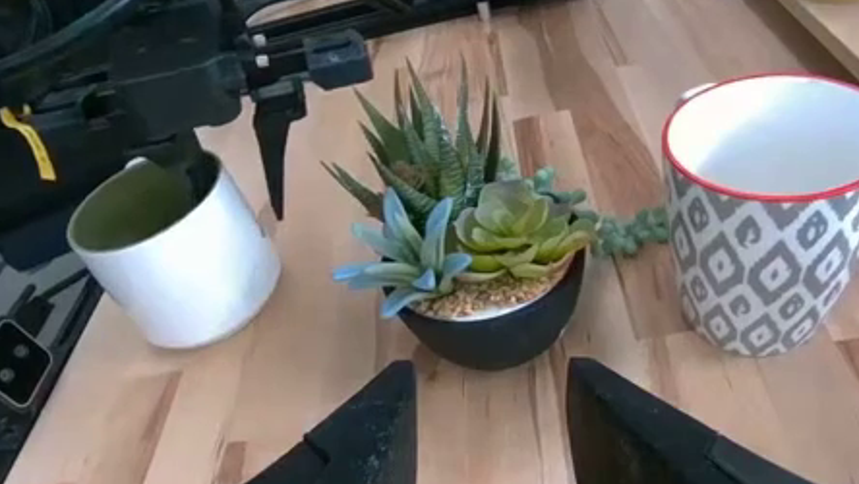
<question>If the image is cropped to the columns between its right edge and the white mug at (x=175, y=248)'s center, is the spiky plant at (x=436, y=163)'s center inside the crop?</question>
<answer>Yes.</answer>
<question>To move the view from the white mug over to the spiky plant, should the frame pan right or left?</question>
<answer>Right.</answer>
